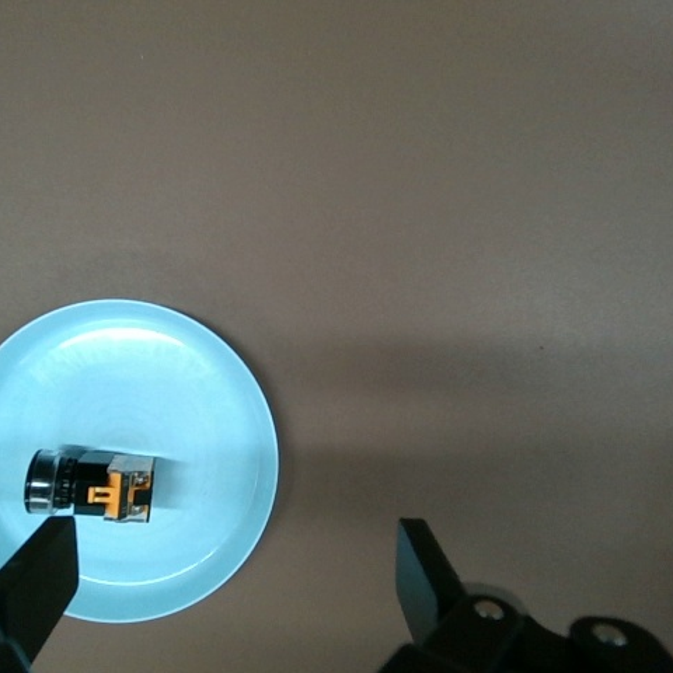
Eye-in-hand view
Q: Could you tell me the side and height adjustment to line the gripper up with the round blue plate at (x=170, y=380)?
A: Lining up the fingers on the round blue plate at (x=170, y=380) means moving them 4.9 centimeters left and 2.6 centimeters up.
Q: Please say if the orange switch at (x=94, y=485) is on the left or right of the tool.
A: To reach the orange switch at (x=94, y=485), the hand has to go left.
